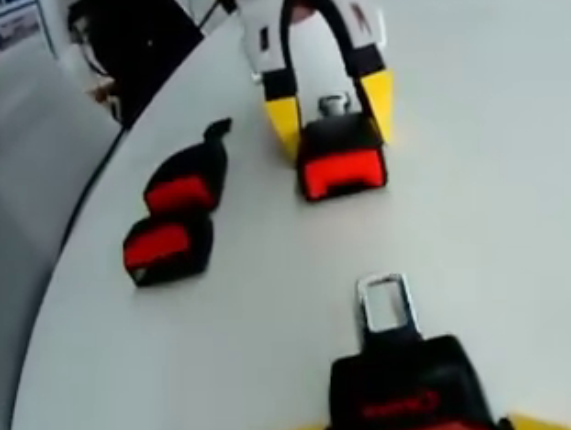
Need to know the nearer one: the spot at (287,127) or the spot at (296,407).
The spot at (296,407).

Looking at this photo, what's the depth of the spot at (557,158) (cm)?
About 20.8 centimeters.

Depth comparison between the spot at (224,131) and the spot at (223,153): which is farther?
The spot at (224,131).

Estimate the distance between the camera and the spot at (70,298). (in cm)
About 25.2 centimeters.

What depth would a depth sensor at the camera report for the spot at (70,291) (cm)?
About 25.9 centimeters.

